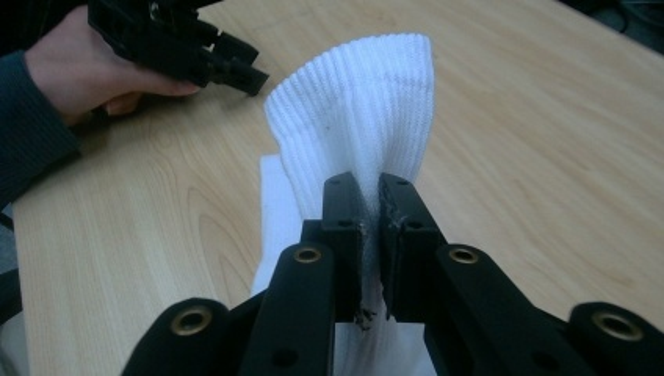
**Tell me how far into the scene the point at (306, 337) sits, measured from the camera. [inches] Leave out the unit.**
2.0

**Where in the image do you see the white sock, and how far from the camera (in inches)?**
(360, 118), 4.8 in

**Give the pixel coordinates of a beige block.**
No beige block in this image

